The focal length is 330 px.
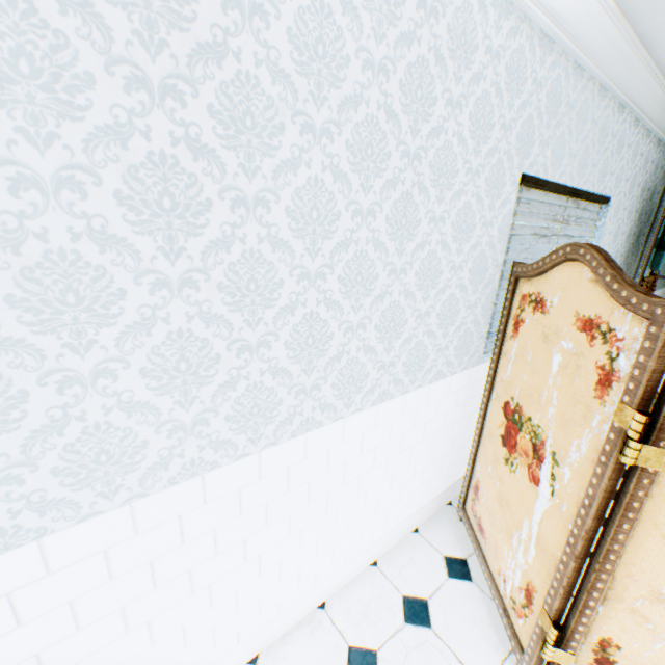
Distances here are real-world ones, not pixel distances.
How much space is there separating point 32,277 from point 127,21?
0.59 meters

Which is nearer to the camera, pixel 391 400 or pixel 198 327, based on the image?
pixel 198 327

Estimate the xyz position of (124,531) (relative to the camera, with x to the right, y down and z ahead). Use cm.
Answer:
(-65, 62, 104)

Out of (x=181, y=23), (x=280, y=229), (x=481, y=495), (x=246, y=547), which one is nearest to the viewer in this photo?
(x=181, y=23)

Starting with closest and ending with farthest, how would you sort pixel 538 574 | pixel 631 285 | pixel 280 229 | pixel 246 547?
pixel 280 229
pixel 631 285
pixel 246 547
pixel 538 574

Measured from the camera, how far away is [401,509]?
2176mm

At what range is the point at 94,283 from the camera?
2.67 feet

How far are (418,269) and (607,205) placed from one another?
2.63 m

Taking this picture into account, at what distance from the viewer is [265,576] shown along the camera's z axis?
1525 millimetres

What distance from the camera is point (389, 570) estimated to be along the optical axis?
6.77 feet

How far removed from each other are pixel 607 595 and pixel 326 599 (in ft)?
4.42

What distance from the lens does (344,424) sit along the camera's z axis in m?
1.56

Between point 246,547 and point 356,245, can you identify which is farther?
point 246,547

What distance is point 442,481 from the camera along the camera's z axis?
8.03 ft

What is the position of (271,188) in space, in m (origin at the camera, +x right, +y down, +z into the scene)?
(-0.19, -0.44, 1.02)

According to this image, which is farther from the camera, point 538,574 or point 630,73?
point 630,73

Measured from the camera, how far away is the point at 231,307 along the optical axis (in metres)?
1.05

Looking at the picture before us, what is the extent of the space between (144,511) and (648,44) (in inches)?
146

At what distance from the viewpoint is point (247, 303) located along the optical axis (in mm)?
1081

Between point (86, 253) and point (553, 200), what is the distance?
2713 mm

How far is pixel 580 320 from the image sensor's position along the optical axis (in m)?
1.38

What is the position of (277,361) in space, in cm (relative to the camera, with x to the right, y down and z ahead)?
(-20, 10, 122)

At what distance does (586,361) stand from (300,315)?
1.15 meters
